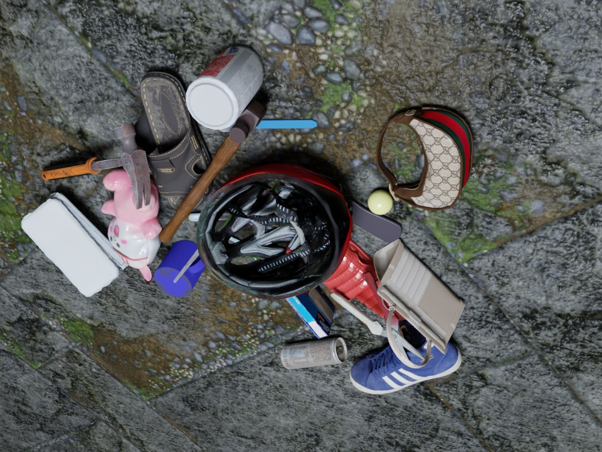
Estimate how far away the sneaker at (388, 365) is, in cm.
110.0
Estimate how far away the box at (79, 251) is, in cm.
115.5
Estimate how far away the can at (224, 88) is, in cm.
83.0
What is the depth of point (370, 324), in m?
1.003
